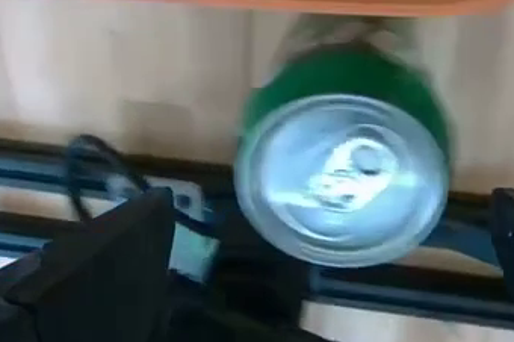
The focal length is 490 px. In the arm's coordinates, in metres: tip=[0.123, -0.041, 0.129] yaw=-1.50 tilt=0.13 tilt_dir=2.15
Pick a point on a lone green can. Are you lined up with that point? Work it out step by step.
Lone green can: at (342, 167)
Where the gripper would land: (337, 164)
Gap right in the image ≈ 0.002 m
Gap up in the image ≈ -0.001 m
Image right, in the arm's axes = (cos(yaw), sin(yaw)) = (cos(-1.50), sin(-1.50)) = (0.071, -0.997)
Image up, in the arm's axes = (-sin(yaw), cos(yaw)) = (0.997, 0.071)
Move = gap right × image right + gap up × image up = 0.002 × (0.071, -0.997) + (-0.001) × (0.997, 0.071) = (-0.001, -0.002) m
Target = tip + move = (0.123, -0.041) + (-0.001, -0.002) = (0.122, -0.043) m
Length of the move = √((-0.001)² + (-0.002)²) = 0.002 m
Lined up (within 0.02 m)? 0.002 < 0.02, so yes
